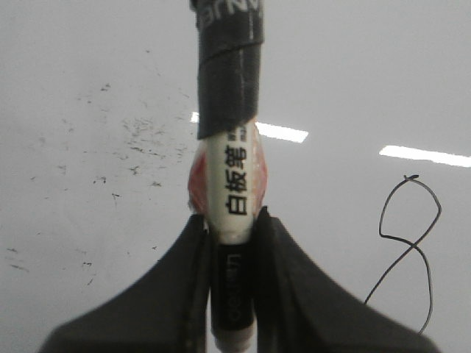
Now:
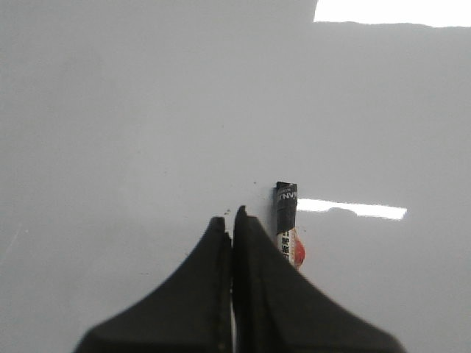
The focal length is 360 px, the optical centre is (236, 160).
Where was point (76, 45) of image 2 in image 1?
out of view
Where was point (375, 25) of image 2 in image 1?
out of view
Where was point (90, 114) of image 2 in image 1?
out of view
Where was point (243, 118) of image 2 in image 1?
out of view
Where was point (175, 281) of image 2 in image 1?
on the gripper
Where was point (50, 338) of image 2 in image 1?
out of view
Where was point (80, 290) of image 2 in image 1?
out of view
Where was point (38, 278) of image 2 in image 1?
out of view
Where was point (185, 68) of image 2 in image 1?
out of view
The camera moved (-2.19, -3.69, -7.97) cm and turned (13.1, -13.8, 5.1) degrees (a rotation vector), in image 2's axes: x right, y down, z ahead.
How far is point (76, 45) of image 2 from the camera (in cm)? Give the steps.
Match in image 1: out of view, so can't triangulate
Depth by eye ≈ 39.8 cm
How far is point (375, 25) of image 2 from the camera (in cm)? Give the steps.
Match in image 1: out of view, so can't triangulate
Depth by eye ≈ 38.1 cm
